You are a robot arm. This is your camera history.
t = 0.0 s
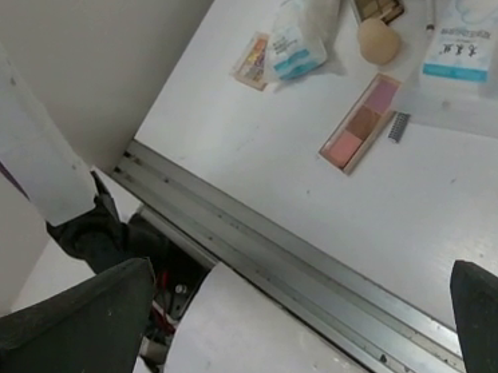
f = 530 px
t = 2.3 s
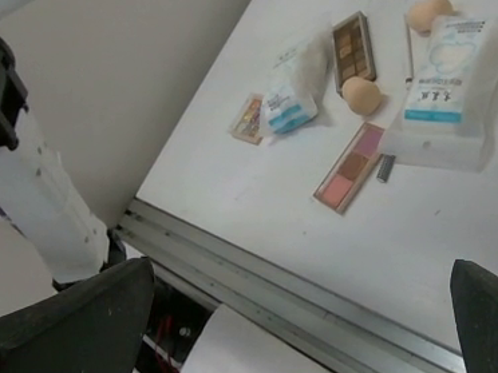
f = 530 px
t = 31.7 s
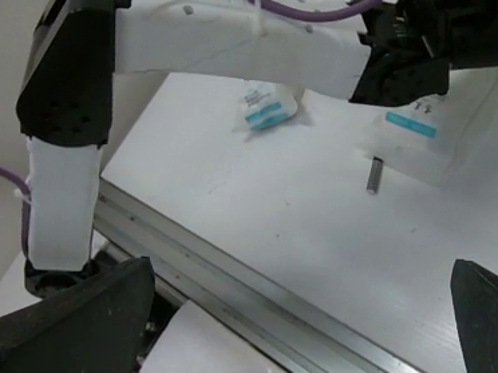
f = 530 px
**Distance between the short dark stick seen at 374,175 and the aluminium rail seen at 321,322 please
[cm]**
Around 16.0 cm, point to point.

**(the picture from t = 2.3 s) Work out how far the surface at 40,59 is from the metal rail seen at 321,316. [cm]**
The distance is about 59.5 cm.

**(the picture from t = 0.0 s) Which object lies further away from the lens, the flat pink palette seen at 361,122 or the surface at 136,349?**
The flat pink palette seen at 361,122, I'd say.

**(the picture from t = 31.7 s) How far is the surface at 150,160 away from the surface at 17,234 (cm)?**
Straight line: 25.4 cm.

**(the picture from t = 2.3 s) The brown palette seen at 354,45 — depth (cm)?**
It's about 67.5 cm away.

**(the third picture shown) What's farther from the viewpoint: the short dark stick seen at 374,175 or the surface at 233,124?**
The surface at 233,124 is further.

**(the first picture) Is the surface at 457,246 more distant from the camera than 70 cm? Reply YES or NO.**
NO.

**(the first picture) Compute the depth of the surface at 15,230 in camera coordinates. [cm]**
Around 86.0 cm.

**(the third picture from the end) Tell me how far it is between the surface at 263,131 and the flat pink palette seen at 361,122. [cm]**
About 15.0 cm apart.

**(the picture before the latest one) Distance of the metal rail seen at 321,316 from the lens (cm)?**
It's 52.1 cm away.

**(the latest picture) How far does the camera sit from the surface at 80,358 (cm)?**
Looks like 11.0 cm.

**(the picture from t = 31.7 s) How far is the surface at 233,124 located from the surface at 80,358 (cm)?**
Just about 63.2 cm.

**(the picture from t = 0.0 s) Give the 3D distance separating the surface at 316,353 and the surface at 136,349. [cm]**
Around 33.8 cm, point to point.

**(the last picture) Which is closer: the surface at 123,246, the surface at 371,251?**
The surface at 371,251.

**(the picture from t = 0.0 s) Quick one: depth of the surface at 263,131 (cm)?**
Roughly 64.1 cm from the viewpoint.

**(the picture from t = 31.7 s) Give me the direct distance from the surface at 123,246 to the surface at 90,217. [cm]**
25.4 cm

